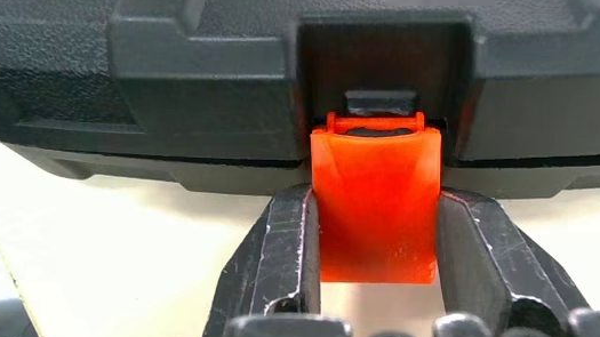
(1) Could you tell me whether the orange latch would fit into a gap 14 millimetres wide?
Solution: No.
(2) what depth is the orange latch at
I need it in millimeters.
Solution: 93 millimetres.
